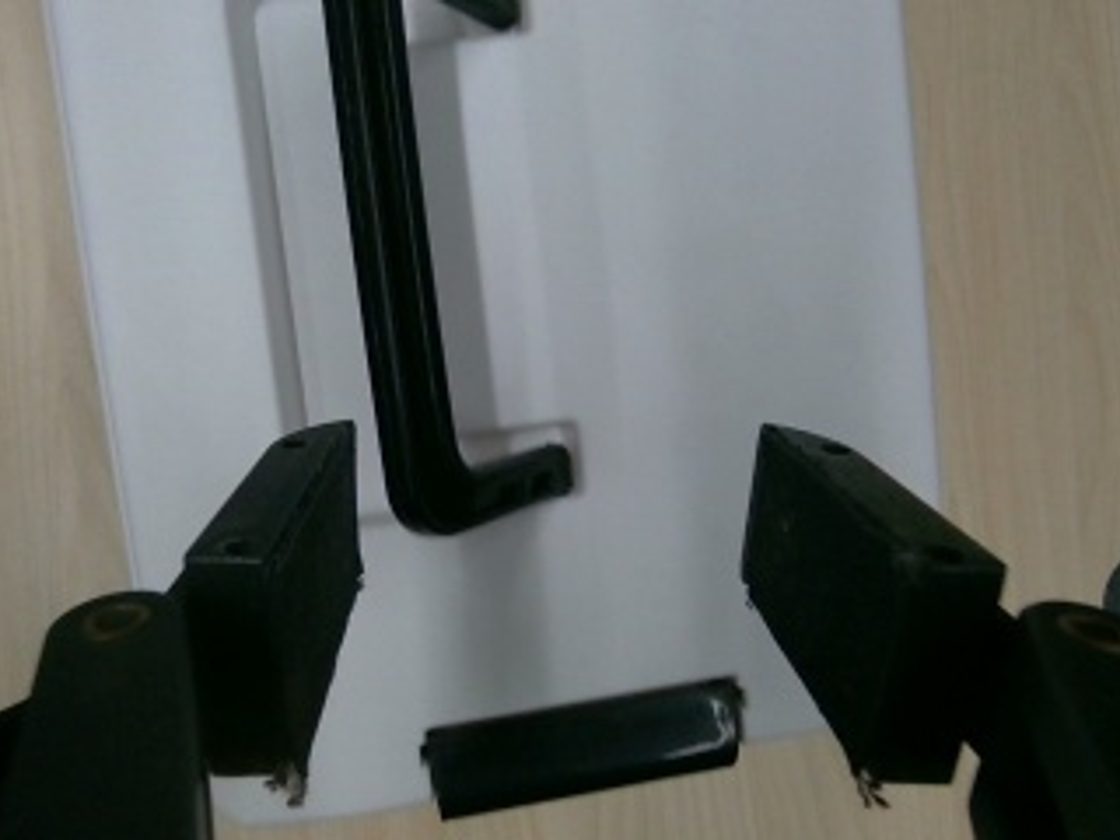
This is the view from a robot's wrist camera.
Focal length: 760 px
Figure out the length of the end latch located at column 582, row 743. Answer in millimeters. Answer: Around 67mm, longest side.
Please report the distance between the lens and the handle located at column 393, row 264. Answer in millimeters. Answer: The camera is 133mm from the handle located at column 393, row 264.
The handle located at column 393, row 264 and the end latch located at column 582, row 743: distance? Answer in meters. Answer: They're about 0.107m apart.
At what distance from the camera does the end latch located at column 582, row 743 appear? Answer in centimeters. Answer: Maybe 16.2cm.
